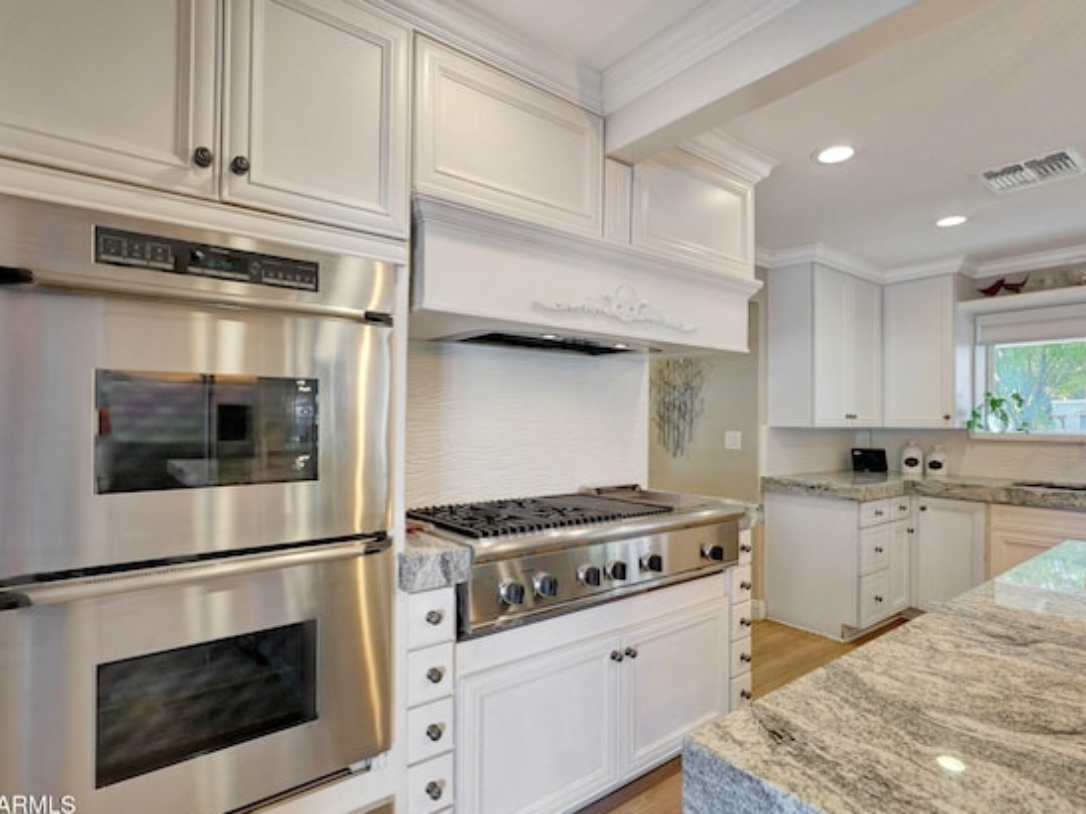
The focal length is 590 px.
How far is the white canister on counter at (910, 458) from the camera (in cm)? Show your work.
Opposite edges: (912, 441), (911, 479)
Physical size ≈ 26.2 cm
Size in the image = √((912 − 911)² + (479 − 441)²) = 38 px
Depth = focal length × physical size / size in the image = 590 × 26.2 / 38 = 406.8 cm
